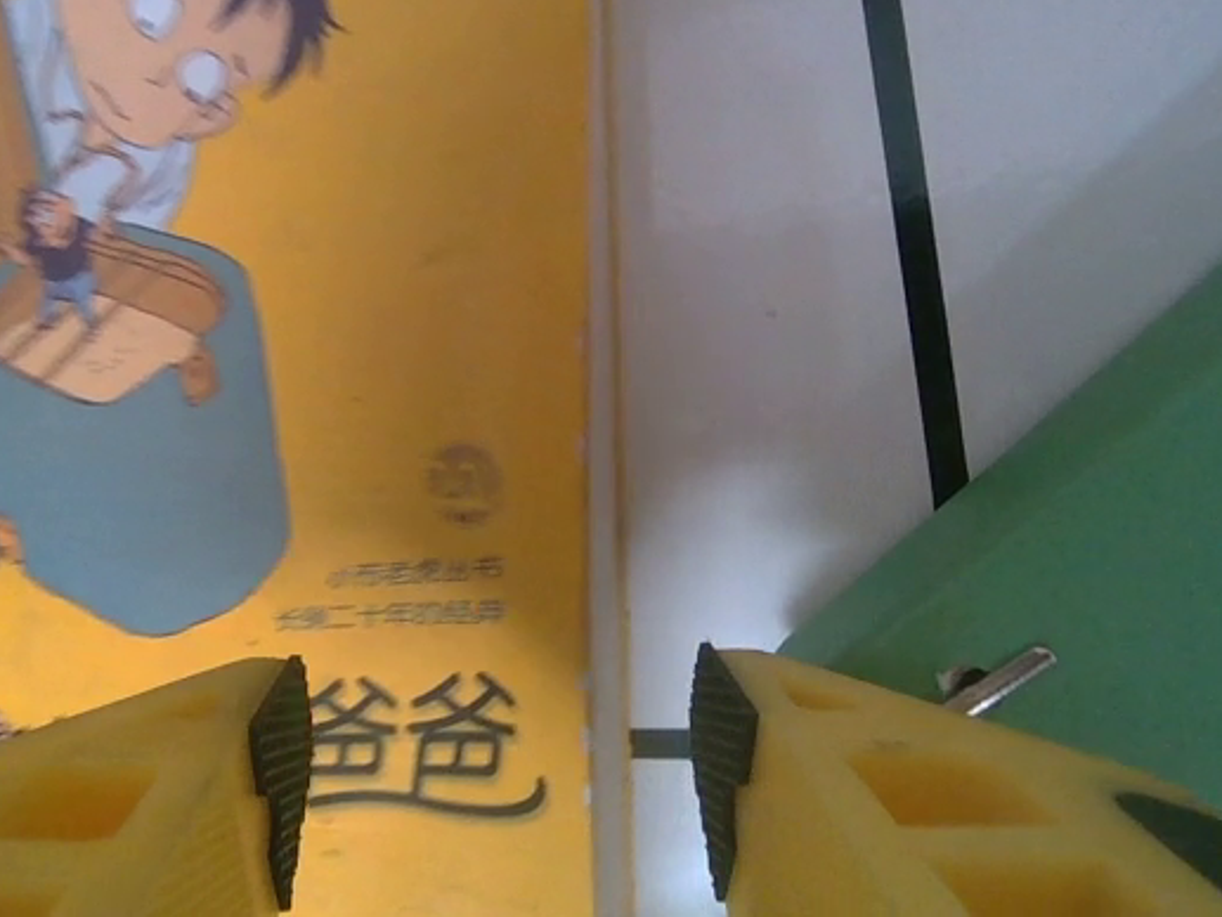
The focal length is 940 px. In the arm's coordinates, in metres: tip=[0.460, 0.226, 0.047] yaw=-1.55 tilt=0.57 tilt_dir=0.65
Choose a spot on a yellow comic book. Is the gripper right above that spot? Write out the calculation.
Yellow comic book: at (166, 112)
Where the gripper would land: (555, 646)
Error right in the image ≈ -0.051 m
Error up in the image ≈ 0.068 m
Image right, in the arm's axes = (cos(yaw), sin(yaw)) = (cos(-1.55), sin(-1.55)) = (0.021, -1.000)
Image up, in the arm's axes = (-sin(yaw), cos(yaw)) = (1.000, 0.021)
Move = error right × image right + error up × image up = -0.051 × (0.021, -1.000) + 0.068 × (1.000, 0.021) = (0.067, 0.052) m
New position = tip + move = (0.460, 0.226) + (0.067, 0.052) = (0.527, 0.278) m
Length of the move = √(0.067² + 0.052²) = 0.085 m
Lined up (within 0.02 m)? 0.085 ≥ 0.02, so no
